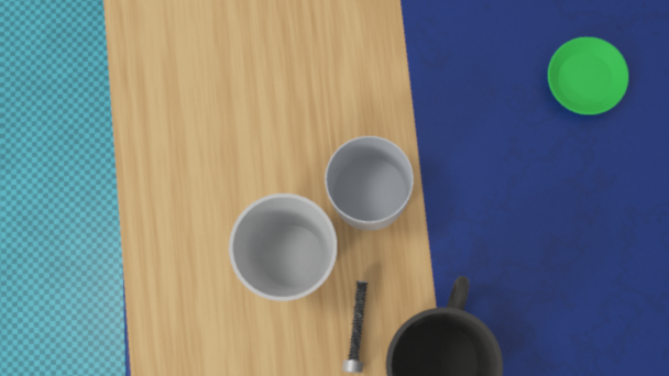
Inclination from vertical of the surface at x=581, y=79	90°
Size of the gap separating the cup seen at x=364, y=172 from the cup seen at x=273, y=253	0.4 inches
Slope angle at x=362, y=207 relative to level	0°
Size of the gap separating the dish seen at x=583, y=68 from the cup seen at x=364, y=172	5.9 inches
